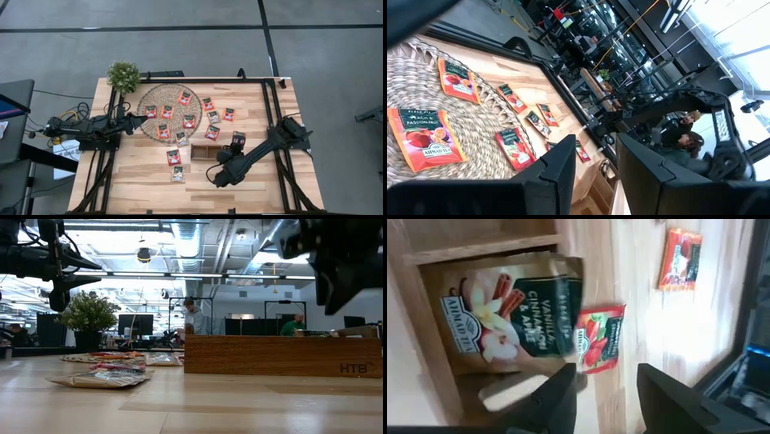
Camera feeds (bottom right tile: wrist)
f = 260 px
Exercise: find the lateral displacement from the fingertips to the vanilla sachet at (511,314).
4.6 cm to the left
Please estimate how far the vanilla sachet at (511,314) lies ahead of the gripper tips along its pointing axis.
2.4 cm
